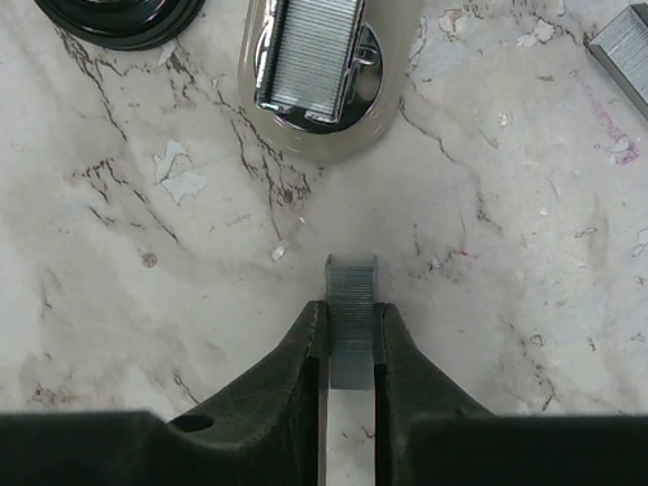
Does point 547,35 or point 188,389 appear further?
point 188,389

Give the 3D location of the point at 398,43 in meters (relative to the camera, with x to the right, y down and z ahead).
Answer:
(0.017, -0.045, 0.127)

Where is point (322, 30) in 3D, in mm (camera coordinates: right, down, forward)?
(0, -38, 102)

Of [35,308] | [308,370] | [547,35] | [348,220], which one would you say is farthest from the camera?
[35,308]

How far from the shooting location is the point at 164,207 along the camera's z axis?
0.149 metres

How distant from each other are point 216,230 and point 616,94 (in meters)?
0.104

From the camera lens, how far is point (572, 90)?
0.413 ft

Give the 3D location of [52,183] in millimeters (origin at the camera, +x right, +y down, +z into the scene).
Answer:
(-69, -15, 151)

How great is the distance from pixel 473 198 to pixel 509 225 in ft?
0.039

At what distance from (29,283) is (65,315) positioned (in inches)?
0.50

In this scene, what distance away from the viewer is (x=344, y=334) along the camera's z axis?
0.489 feet

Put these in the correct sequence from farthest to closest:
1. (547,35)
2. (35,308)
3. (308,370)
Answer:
(35,308) → (547,35) → (308,370)

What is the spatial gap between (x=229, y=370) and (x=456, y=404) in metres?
0.097

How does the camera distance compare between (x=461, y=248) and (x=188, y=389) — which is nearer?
(x=461, y=248)

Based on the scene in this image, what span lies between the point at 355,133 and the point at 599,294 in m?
0.077

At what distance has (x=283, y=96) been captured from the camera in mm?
106

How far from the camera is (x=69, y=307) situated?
163 mm

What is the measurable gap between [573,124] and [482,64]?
26 mm

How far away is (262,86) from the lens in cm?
10.5

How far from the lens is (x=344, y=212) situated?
143 millimetres

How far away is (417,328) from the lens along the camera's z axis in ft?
0.497

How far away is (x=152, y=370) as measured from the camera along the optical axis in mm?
167
